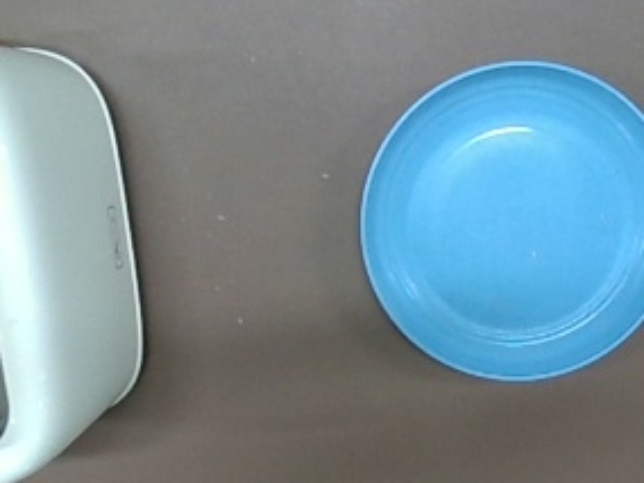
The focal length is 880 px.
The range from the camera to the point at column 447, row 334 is 0.56 m.
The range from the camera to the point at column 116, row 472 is 0.61 m.
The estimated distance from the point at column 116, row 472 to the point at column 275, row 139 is 0.25 m.
